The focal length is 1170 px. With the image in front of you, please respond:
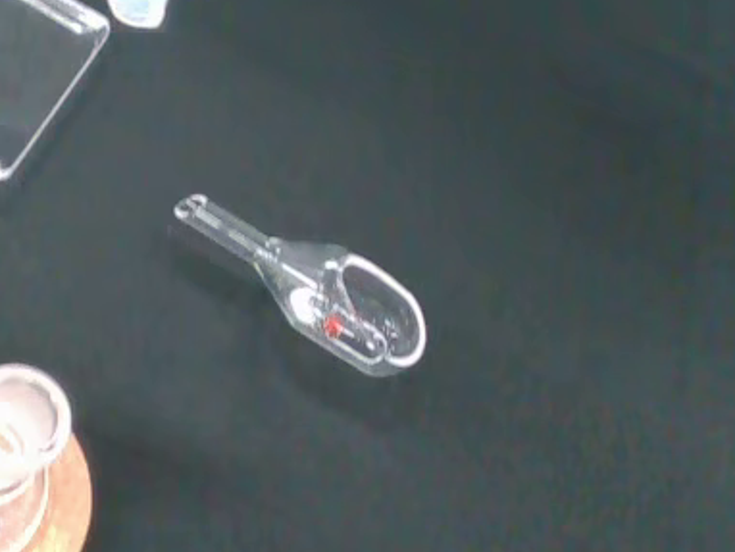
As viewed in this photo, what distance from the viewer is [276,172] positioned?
475mm

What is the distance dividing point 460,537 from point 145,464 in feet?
0.385

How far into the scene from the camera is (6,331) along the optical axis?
1.267 feet

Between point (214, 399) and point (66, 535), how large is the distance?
0.090m

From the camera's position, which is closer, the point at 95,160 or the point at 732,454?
the point at 95,160

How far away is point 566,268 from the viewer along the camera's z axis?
522 mm

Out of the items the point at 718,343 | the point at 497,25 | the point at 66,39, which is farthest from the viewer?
the point at 497,25

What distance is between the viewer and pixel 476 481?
0.440 metres

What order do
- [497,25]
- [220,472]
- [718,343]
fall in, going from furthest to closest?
[497,25]
[718,343]
[220,472]

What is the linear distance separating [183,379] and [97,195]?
0.079 m

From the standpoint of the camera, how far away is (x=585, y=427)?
478 mm

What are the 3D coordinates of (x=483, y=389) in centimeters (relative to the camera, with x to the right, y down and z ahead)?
(4.5, 4.5, 46.5)

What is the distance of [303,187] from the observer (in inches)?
18.79

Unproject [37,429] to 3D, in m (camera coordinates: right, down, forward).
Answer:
(-0.080, 0.038, 0.284)

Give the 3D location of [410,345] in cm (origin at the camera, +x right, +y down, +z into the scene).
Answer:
(1.6, 2.6, 44.4)

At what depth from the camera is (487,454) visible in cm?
44.9

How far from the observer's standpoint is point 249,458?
0.402 m

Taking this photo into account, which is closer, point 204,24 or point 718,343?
point 204,24

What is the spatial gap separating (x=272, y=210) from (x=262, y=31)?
97 mm

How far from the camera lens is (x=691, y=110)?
0.627 m

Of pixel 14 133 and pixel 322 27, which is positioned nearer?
pixel 14 133

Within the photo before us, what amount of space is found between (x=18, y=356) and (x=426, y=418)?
0.500ft

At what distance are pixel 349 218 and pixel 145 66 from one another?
0.104 meters
